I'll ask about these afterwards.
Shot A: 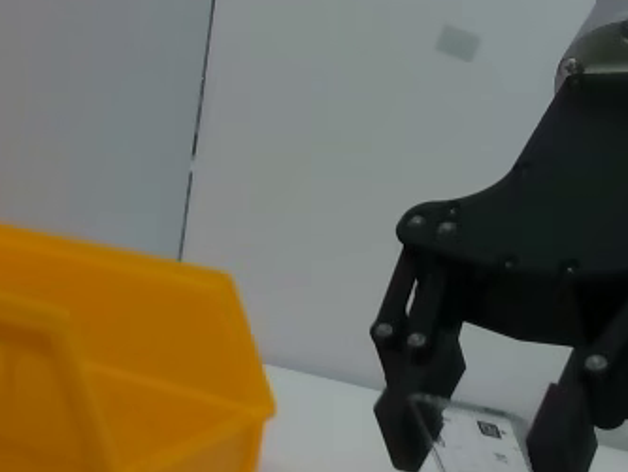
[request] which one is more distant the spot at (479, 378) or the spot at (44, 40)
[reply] My answer is the spot at (479, 378).
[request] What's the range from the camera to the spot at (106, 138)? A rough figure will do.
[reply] 0.79 m or so.
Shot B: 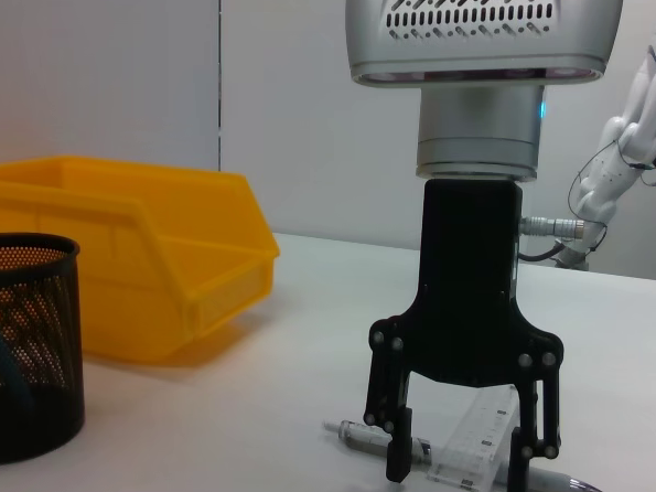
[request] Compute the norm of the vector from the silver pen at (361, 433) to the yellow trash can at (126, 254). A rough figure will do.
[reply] About 0.19 m, straight-line.
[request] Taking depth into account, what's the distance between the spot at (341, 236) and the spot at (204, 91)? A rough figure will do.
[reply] About 0.25 m apart.
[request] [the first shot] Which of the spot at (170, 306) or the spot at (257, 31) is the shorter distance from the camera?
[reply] The closer one is the spot at (170, 306).
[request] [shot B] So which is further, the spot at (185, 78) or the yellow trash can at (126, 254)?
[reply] That would be the spot at (185, 78).
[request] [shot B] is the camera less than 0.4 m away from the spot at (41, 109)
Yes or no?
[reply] No.
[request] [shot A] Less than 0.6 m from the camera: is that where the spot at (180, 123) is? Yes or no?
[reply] No.
